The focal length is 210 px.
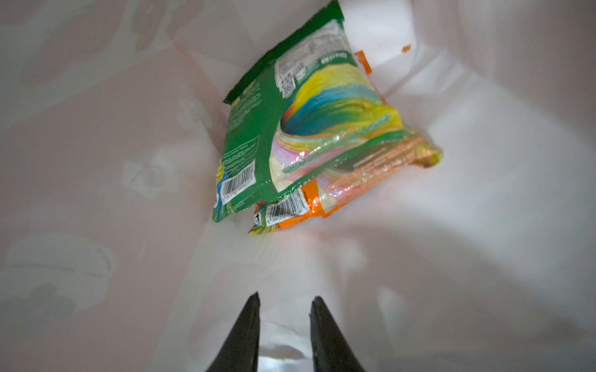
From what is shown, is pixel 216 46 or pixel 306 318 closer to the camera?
pixel 306 318

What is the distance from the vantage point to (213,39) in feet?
0.655

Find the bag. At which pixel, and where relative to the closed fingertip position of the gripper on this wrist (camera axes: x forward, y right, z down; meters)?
(96, 161), offset (0.037, -0.118, -0.065)

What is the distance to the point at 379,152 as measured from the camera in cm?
12.4

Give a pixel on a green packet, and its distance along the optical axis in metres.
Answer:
(258, 135), 0.156 metres

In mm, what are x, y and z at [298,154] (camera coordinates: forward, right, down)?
(121, 7, -17)

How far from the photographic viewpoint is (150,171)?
0.507ft

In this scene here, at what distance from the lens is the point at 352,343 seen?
0.366 ft

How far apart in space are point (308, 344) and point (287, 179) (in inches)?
3.66

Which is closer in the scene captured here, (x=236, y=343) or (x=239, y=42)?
(x=236, y=343)

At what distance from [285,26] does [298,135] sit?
0.131 metres

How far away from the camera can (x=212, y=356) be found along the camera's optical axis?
144mm

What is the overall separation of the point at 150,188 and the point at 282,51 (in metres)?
0.156

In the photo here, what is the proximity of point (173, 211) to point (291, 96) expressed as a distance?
0.122m

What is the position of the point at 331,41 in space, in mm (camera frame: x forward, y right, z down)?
(154, 34, -100)

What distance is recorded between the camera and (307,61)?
15.2cm

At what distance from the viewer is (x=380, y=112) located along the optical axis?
0.105 m

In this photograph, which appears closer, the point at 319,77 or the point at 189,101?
the point at 319,77

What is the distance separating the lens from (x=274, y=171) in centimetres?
13.0
